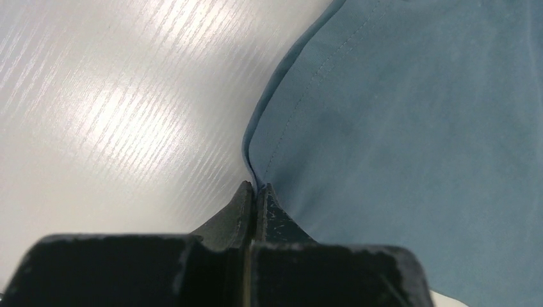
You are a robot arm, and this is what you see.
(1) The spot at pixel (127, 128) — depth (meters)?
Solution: From the lens, the spot at pixel (127, 128) is about 0.168m away.
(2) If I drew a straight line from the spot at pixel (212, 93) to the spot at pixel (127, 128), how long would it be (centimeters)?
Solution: The distance from the spot at pixel (212, 93) to the spot at pixel (127, 128) is 5.6cm.
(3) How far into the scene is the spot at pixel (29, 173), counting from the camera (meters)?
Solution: Seen from the camera, the spot at pixel (29, 173) lies at a depth of 0.168m.
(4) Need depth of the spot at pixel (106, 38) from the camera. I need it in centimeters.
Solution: Relative to the camera, the spot at pixel (106, 38) sits at a depth of 15.1cm.
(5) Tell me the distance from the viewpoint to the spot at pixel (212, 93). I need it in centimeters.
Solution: The spot at pixel (212, 93) is at a depth of 16.9cm.
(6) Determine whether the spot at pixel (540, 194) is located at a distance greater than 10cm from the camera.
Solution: yes
